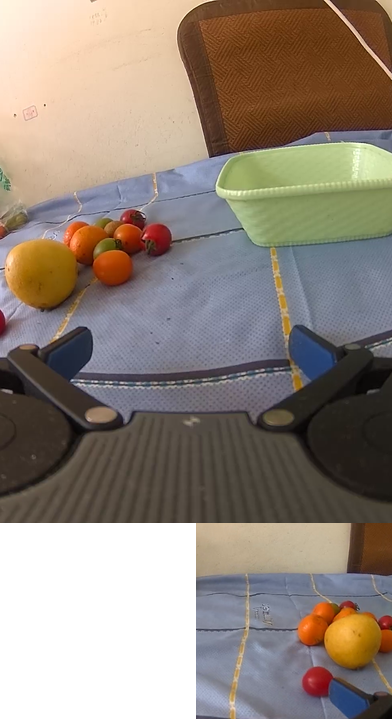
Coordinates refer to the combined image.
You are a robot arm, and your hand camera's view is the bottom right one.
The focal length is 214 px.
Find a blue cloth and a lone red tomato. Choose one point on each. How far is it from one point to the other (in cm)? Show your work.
Blue cloth: pixel (208, 640), depth ≈ 27.2 cm
Lone red tomato: pixel (316, 681), depth ≈ 18.0 cm
Offset across the image ≈ 12.3 cm
Depth offset = 27.2 - 18.0 = 9.2 cm
Straight-line distance = sqrt(offset across the image^2 + depth offset^2) = sqrt(12.3^2 + 9.2^2) = 15.4 cm
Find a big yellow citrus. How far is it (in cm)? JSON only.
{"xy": [352, 641], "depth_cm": 19.2}
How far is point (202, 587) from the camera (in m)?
0.501
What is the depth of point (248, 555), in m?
0.498
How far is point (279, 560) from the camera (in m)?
0.506
